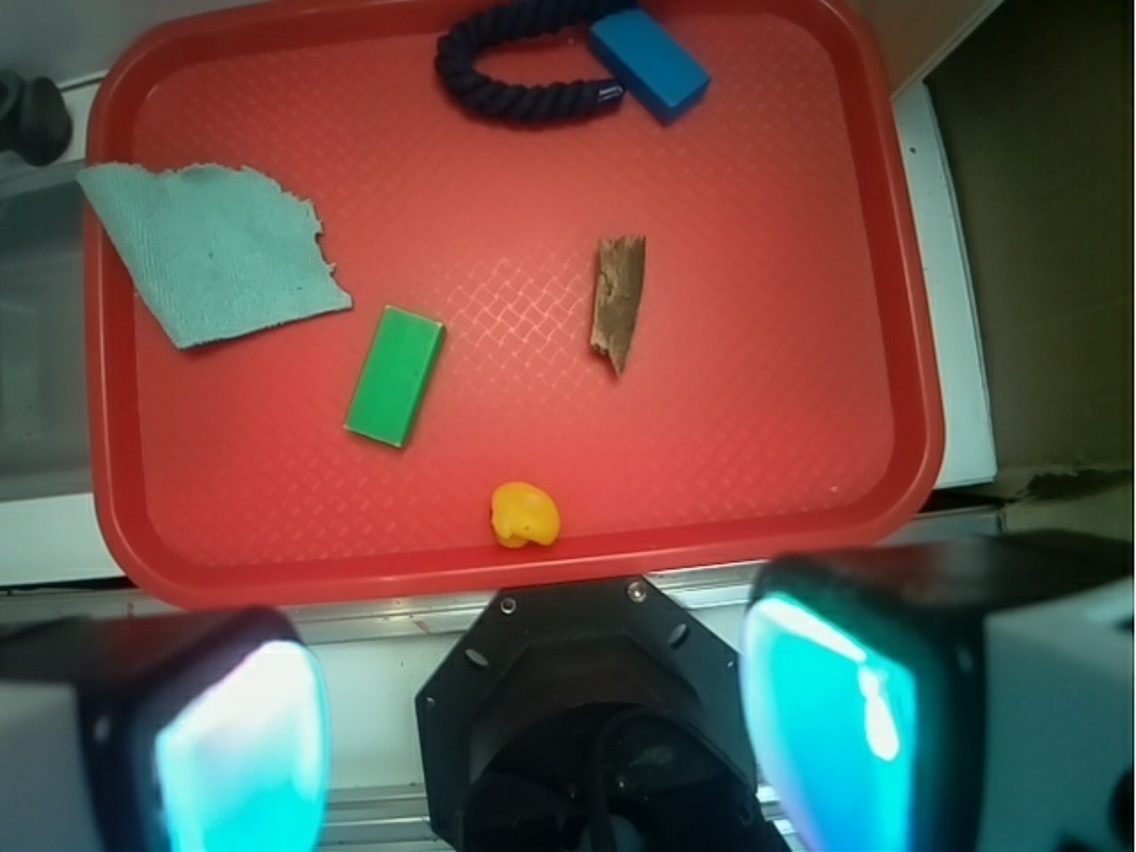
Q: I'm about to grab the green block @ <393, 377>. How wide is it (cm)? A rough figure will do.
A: Around 3 centimeters
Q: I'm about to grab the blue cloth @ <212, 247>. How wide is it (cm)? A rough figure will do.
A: Around 9 centimeters
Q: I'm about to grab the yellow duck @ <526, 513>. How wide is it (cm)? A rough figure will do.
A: Around 3 centimeters
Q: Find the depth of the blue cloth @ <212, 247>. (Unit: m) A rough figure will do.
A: Around 0.28 meters
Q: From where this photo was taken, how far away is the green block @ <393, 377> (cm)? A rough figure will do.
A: Around 27 centimeters
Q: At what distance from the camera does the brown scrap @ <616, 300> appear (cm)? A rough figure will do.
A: Around 27 centimeters
